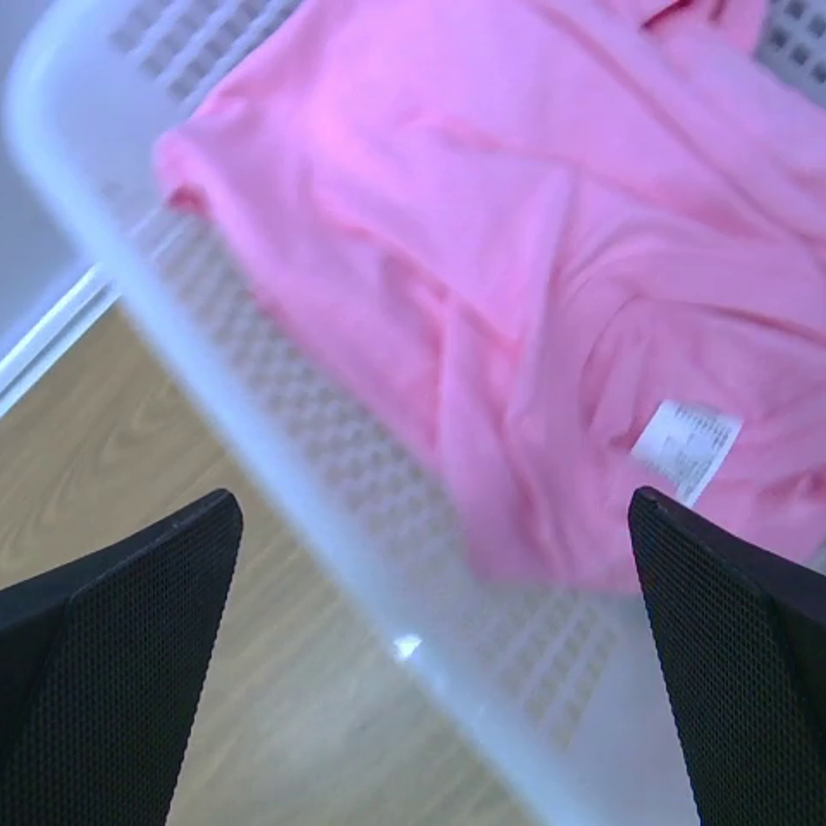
Input: If the pink cloth @ column 539, row 219 were shoved to the right across the picture, would it head toward the edge or the middle?
Output: The edge
Input: If the robot grabbed at the view's centre and missed the pink cloth @ column 539, row 219, on which side of the pink cloth @ column 539, row 219 did that attempt land, left or right?
Output: Left
Input: If I push the basket @ column 546, row 671 from its left side, will it move toward the centre or away from the centre of the photo?
Output: Away from the centre
